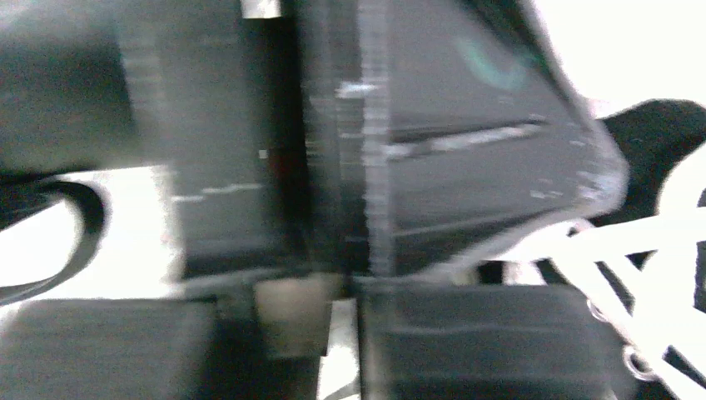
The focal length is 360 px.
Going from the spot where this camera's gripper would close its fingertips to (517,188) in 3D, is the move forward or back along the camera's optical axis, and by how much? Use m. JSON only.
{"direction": "back", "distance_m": 0.066}

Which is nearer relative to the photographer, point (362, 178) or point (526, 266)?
point (362, 178)

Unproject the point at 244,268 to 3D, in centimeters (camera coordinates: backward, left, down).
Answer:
(-3.9, 1.3, 0.8)

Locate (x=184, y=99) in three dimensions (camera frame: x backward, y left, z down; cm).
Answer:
(-3.4, 1.7, -0.9)

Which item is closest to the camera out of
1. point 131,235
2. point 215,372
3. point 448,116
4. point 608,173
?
point 215,372

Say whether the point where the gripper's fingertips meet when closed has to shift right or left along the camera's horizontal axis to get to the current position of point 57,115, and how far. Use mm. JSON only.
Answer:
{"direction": "left", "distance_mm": 32}

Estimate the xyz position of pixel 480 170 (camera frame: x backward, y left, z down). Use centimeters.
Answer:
(-7.8, -2.6, -0.6)

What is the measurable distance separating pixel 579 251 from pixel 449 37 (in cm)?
6.7

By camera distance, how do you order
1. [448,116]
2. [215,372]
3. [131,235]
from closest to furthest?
[215,372] → [448,116] → [131,235]

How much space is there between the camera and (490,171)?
0.079 m

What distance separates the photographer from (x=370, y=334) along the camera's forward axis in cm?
3.3

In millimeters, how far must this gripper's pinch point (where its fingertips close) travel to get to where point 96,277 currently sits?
132

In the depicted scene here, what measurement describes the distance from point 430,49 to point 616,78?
7.2 cm

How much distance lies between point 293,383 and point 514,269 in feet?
0.219

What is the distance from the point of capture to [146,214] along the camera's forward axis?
0.176m

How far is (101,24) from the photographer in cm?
3.9

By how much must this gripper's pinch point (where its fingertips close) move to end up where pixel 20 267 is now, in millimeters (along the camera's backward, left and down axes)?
(-40, 174, 18)

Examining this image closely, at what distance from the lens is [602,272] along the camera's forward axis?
93 mm

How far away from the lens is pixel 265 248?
0.040 metres

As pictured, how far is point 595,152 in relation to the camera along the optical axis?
8.9cm

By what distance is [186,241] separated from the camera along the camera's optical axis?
3.7 centimetres

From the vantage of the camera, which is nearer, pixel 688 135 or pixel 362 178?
pixel 362 178

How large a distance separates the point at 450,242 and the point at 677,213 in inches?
2.66

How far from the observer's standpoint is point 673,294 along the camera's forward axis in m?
0.090

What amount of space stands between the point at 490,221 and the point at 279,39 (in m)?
0.060

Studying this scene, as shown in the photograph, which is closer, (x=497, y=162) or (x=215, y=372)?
(x=215, y=372)
